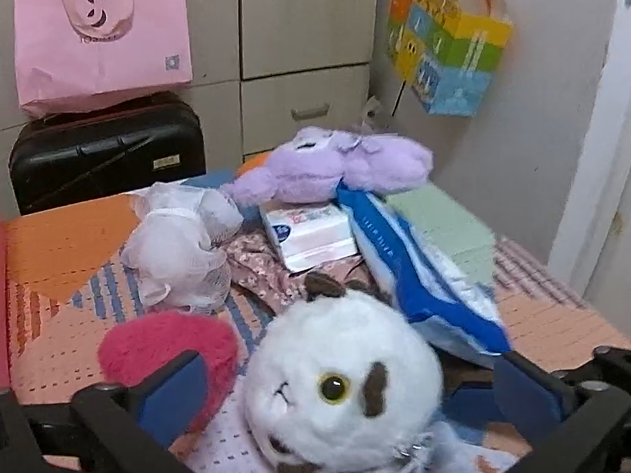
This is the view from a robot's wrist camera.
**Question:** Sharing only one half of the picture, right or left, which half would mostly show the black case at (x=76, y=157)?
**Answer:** Left

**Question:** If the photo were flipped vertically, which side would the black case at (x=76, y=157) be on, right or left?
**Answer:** Left

